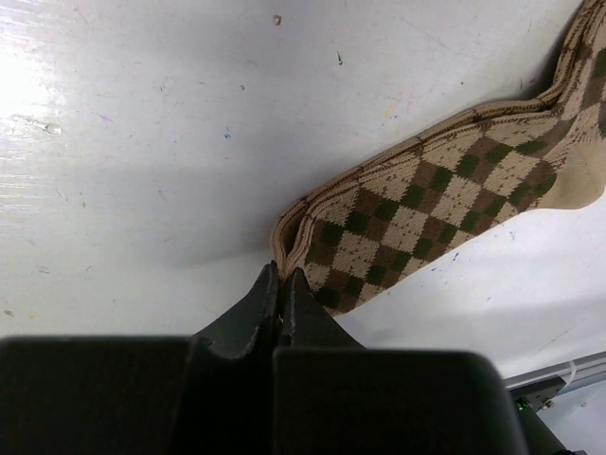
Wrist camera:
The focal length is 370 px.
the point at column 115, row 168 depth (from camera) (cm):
12.2
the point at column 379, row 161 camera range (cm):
15.7
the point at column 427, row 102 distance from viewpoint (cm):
15.2
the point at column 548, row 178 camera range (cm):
19.3
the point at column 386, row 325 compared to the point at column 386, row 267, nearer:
point at column 386, row 267
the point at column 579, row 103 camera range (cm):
16.7
